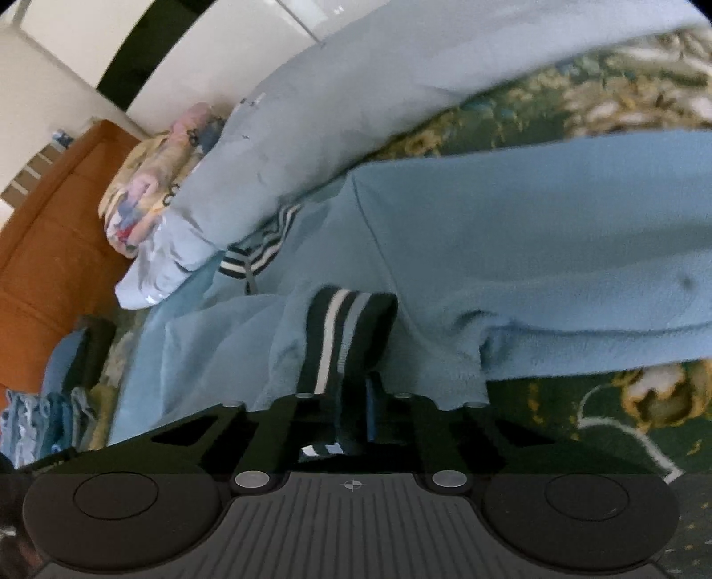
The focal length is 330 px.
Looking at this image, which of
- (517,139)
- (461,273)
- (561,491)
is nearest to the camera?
(561,491)

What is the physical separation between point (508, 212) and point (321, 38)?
1.541m

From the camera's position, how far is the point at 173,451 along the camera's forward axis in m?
0.061

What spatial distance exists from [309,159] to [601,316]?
33.5cm

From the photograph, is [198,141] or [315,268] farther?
[198,141]

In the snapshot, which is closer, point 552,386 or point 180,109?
point 552,386

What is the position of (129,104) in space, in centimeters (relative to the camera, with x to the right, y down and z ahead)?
(-126.7, -114.5, 132.1)

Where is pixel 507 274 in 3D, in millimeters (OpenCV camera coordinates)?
(82, -17, 162)

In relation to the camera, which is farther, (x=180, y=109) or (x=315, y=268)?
(x=180, y=109)

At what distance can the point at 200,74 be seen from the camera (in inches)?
49.00

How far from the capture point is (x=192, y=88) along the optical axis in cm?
130.4

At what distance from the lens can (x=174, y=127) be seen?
1.076 meters

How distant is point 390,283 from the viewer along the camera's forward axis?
195 mm

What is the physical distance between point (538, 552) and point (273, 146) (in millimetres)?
464

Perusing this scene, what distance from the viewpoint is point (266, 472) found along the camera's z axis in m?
0.058

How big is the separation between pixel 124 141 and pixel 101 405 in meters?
1.377

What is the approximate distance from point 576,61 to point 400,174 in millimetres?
248

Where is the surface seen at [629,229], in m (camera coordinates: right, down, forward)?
(0.144, -0.040, 0.126)

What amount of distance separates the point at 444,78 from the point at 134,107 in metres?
1.917

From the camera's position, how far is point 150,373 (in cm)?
48.5

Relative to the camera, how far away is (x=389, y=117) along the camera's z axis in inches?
12.01

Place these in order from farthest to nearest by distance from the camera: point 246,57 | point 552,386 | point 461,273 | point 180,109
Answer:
1. point 180,109
2. point 246,57
3. point 461,273
4. point 552,386

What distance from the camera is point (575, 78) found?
7.98 inches
